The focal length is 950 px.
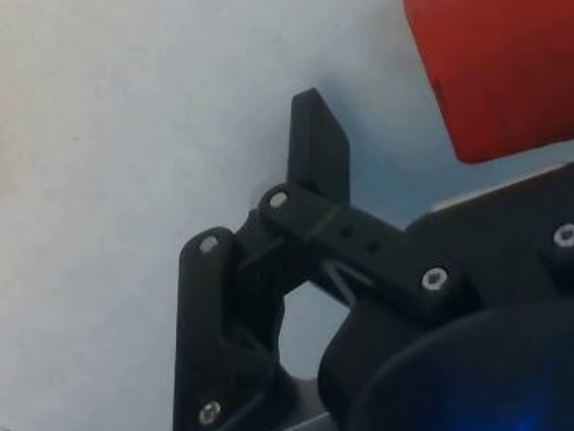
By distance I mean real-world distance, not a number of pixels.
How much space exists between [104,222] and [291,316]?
0.075m

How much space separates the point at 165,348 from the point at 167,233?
0.060m

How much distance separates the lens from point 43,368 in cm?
37.3

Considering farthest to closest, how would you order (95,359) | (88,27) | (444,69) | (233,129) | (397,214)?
(95,359)
(397,214)
(233,129)
(88,27)
(444,69)

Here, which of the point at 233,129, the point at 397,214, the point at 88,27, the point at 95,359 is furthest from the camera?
the point at 95,359

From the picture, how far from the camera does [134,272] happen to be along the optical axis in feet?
1.100

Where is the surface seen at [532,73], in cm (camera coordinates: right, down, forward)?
(5.5, -3.2, 20.9)

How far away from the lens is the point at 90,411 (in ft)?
1.278

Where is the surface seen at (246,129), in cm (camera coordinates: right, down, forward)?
(-1.2, -2.6, 29.1)

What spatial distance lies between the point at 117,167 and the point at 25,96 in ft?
0.114

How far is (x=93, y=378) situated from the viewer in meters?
0.376

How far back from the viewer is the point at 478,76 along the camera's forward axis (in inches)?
8.29

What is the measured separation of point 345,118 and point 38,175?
9.8 cm

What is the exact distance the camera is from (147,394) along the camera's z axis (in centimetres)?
38.1

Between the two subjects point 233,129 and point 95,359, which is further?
point 95,359

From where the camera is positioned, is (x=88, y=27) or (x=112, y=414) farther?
(x=112, y=414)

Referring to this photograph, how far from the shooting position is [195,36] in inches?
10.59

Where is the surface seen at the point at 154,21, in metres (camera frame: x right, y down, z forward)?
(-0.036, -0.054, 0.266)

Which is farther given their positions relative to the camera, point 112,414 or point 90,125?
point 112,414

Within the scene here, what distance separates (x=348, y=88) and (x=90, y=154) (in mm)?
83

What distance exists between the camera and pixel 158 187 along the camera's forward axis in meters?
0.308

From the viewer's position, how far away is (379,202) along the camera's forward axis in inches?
12.11

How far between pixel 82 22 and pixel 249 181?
0.071 meters
